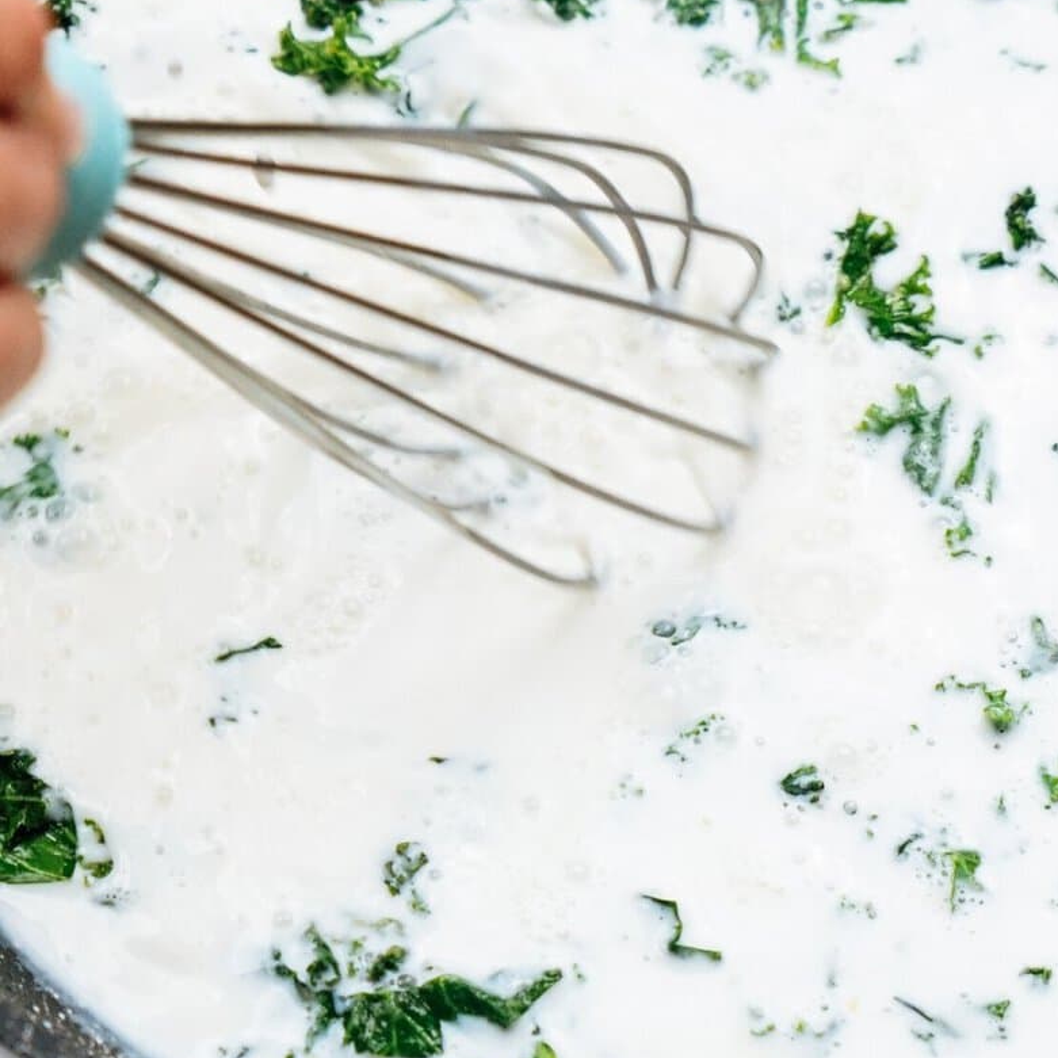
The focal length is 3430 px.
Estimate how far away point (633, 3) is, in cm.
65.6
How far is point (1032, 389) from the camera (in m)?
0.614
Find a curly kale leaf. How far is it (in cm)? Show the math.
Location: (398, 1000)
Opposite edges: (278, 978), (527, 1009)
Size in the image = √((527 − 278)² + (1009 − 978)²) = 251 px
Real size ≈ 4.1 cm
Depth = focal length × real size ÷ size in the image = 3430 × 4.1 ÷ 251 = 56.0 cm
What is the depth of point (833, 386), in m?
0.612
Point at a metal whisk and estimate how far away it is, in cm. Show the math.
Location: (436, 302)
Opposite edges: (72, 179), (752, 435)
Size in the image = √((752 − 72)² + (435 − 179)²) = 727 px
Real size ≈ 12.8 cm
Depth = focal length × real size ÷ size in the image = 3430 × 12.8 ÷ 727 = 60.4 cm
